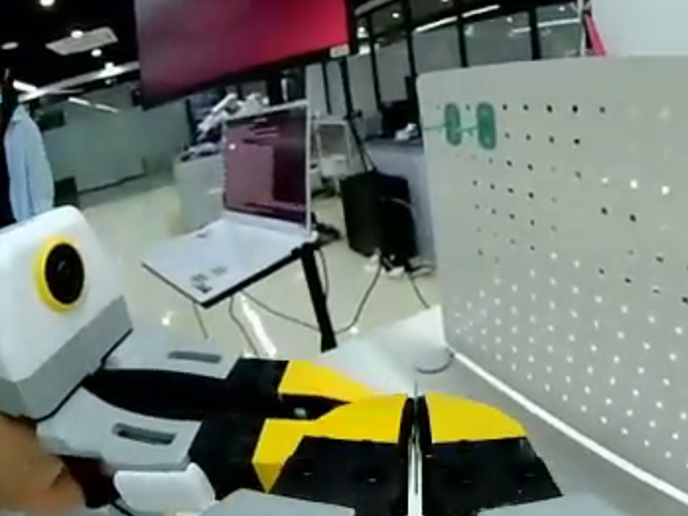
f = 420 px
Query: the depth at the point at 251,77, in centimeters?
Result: 64.6 cm
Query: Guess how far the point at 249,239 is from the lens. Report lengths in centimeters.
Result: 82.2 cm
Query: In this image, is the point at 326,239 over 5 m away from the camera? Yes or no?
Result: No
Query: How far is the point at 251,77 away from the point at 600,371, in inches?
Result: 25.7 in
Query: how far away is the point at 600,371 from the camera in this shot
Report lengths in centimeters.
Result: 31.0 cm
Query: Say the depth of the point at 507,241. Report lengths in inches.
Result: 14.9 in
